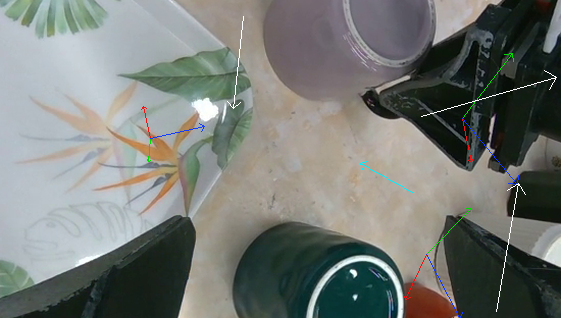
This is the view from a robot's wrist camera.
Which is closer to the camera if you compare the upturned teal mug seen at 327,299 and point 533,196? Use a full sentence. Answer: Measured from the camera, the closer of the upturned teal mug seen at 327,299 and point 533,196 is the upturned teal mug seen at 327,299.
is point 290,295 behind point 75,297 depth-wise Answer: Yep.
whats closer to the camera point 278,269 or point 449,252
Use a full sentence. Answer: In the depth comparison of point 278,269 and point 449,252, the closer one is point 449,252.
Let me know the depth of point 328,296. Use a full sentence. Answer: In camera coordinates, point 328,296 has a depth of 9.5 inches.
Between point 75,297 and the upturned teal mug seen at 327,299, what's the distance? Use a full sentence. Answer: distance from point 75,297 to the upturned teal mug seen at 327,299 is roughly 7.0 inches
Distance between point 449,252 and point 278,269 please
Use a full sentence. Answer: The segment joining point 449,252 and point 278,269 has a length of 5.6 inches.
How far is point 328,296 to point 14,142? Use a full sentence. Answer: The straight-line distance between point 328,296 and point 14,142 is 7.5 inches.
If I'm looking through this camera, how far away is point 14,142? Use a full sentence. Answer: From the lens, point 14,142 is about 9.8 inches away.
